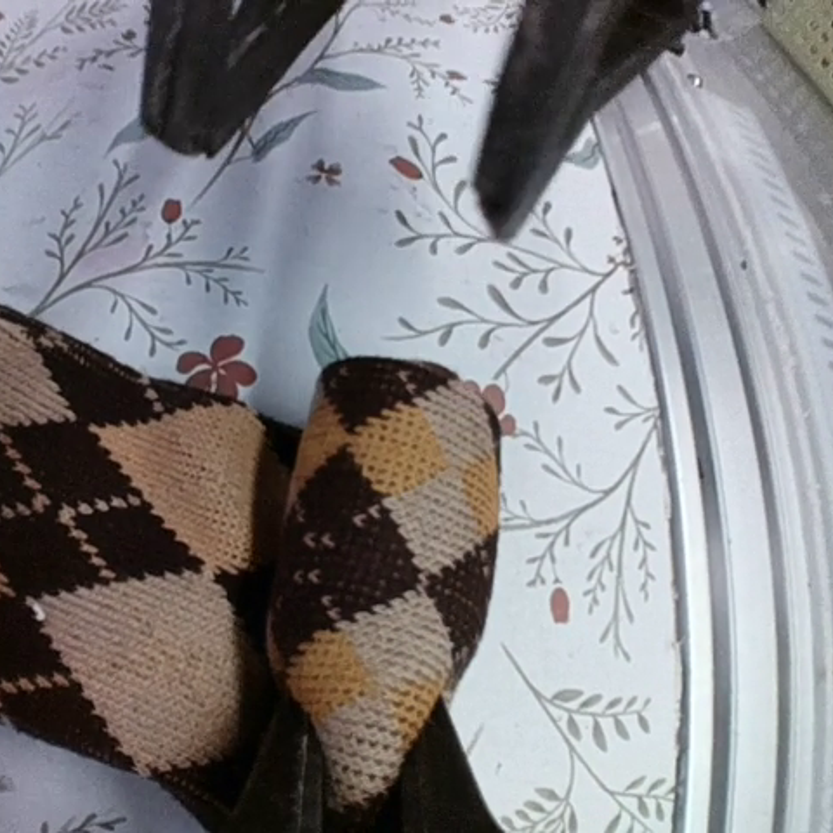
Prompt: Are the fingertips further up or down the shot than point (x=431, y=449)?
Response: Down.

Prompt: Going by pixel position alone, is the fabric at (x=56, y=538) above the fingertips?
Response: Yes.

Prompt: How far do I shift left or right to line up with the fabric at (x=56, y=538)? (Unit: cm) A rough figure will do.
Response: 5 cm to the left.

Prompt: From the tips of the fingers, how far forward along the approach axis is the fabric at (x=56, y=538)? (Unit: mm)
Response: 10 mm.

